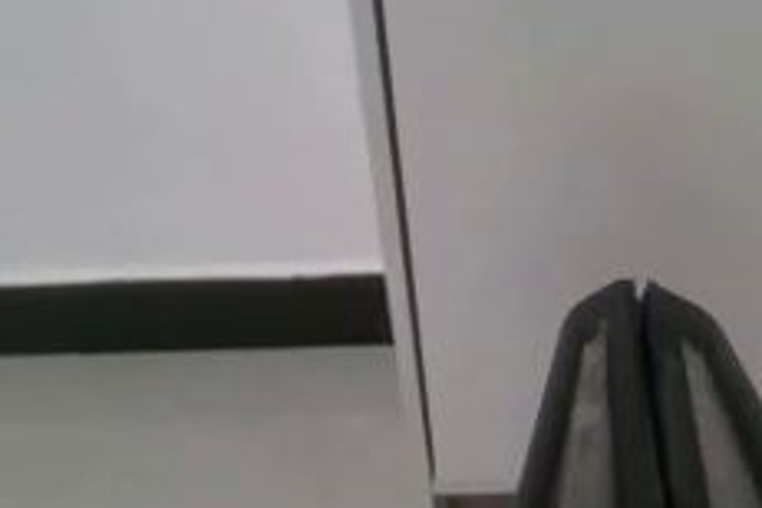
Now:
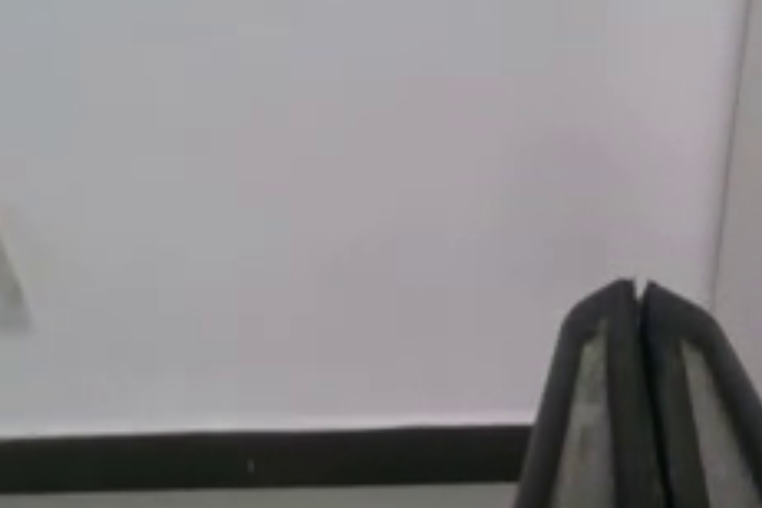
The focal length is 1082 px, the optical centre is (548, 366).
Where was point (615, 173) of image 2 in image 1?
out of view
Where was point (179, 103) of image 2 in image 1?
out of view
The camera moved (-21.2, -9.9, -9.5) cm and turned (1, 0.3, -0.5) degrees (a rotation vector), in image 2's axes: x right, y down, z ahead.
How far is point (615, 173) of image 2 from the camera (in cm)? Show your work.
In image 1: out of view, so can't triangulate
Depth by eye ≈ 72.5 cm
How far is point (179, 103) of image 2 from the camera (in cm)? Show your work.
In image 1: out of view, so can't triangulate
Depth by eye ≈ 67.7 cm
